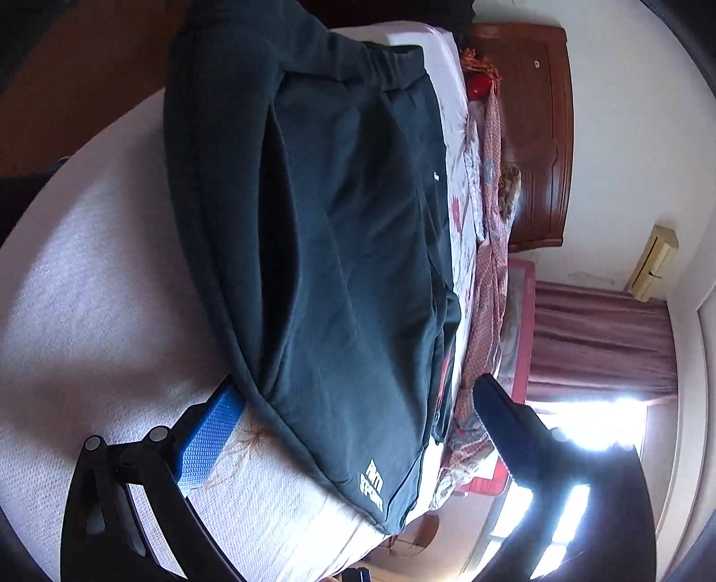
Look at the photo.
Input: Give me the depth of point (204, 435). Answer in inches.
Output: 2.7 inches
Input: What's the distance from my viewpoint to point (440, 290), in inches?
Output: 9.8 inches
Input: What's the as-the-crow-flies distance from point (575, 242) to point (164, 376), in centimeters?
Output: 277.2 centimeters
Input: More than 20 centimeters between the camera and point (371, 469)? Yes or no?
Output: yes
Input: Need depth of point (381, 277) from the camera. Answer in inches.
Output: 7.4 inches
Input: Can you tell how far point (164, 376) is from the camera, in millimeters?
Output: 79 millimeters
